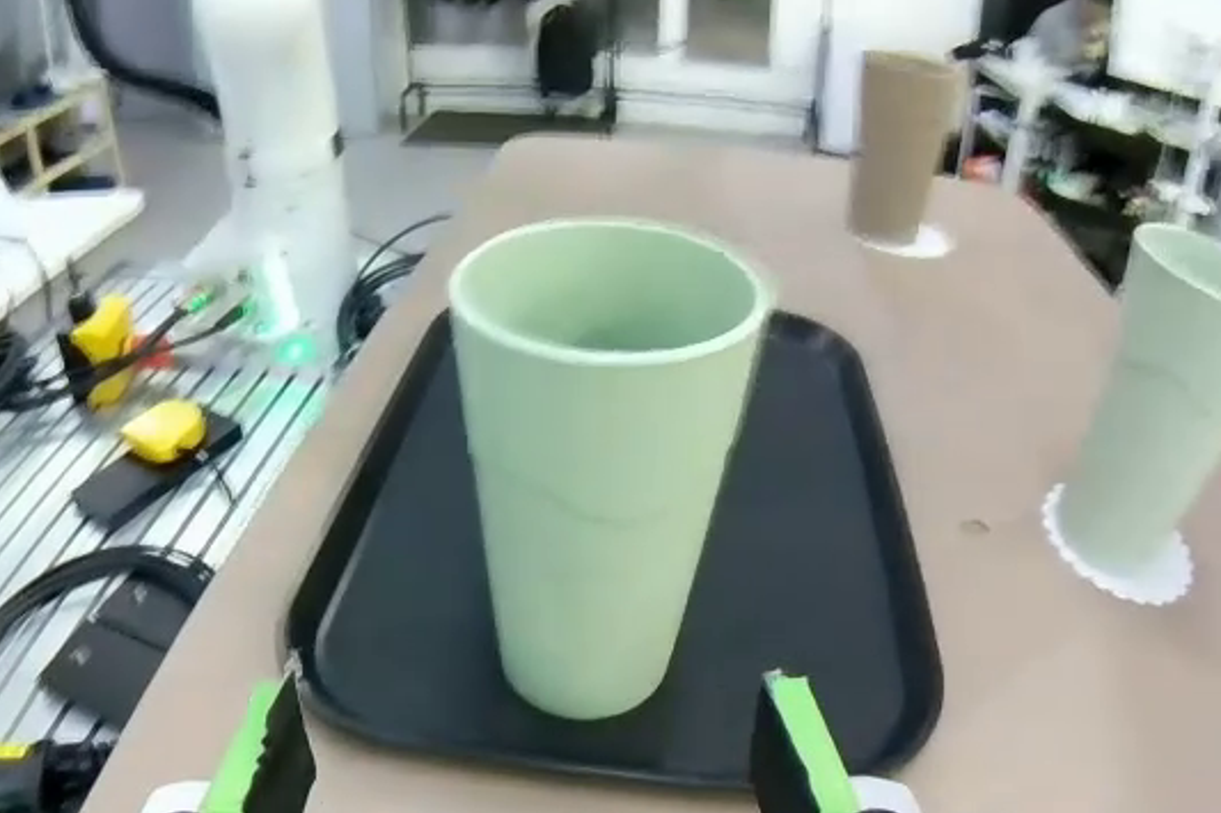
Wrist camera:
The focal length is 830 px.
Q1. If the tan cup @ (908, 92) gets towed away from the middle of the image, which side goes last, left or right?
A1. Left

Q2. Suppose someone exchanges the positions of the mint green cup @ (624, 401) and the tan cup @ (908, 92); where would the mint green cup @ (624, 401) sit relative to the tan cup @ (908, 92) in the photo, right or left?
A2. Right

